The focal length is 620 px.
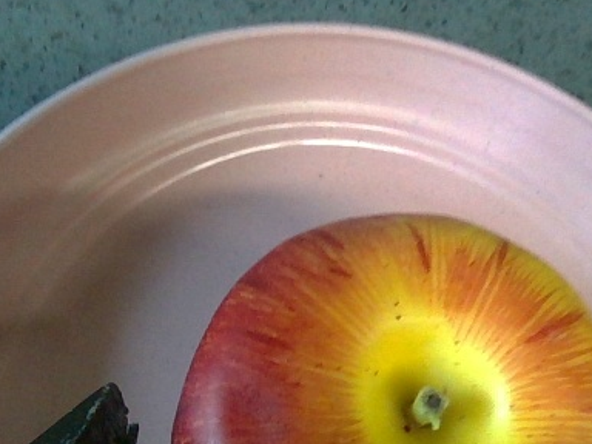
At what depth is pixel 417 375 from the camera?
0.262 feet

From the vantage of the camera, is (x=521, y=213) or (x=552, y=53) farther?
(x=552, y=53)

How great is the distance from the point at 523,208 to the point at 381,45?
0.185ft

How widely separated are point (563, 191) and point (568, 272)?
0.068 feet

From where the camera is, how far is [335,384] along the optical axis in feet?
0.254

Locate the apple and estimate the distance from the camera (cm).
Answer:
[406,423], 7.7 cm

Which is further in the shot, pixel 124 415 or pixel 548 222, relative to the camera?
pixel 548 222

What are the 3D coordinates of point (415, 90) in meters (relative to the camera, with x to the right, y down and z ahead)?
(0.032, -0.035, 0.164)

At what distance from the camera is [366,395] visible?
3.05 inches

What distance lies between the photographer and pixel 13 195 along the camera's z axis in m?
0.132

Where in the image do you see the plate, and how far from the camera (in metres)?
(57, 224), 0.138 metres

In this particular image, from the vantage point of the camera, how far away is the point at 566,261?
0.508ft

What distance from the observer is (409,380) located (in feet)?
0.260

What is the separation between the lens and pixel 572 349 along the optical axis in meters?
0.082

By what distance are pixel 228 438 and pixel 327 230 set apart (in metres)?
0.034

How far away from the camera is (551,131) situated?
0.157 meters

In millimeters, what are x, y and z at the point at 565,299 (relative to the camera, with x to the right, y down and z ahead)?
(39, 11, 87)

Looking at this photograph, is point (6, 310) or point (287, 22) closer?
point (6, 310)
